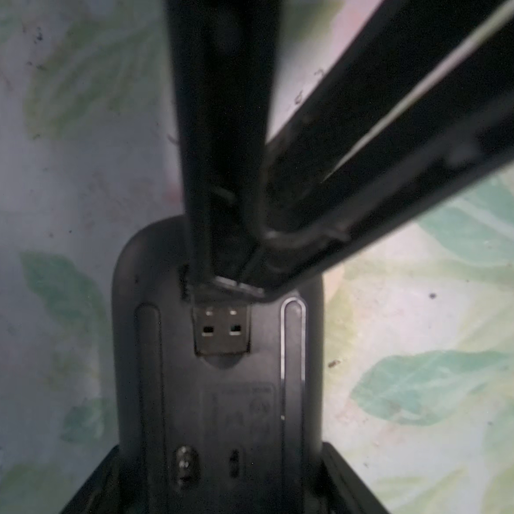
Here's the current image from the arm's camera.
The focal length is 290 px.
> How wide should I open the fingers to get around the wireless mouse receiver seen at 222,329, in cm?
1.2 cm
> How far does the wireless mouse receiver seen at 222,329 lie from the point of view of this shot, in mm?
68 mm
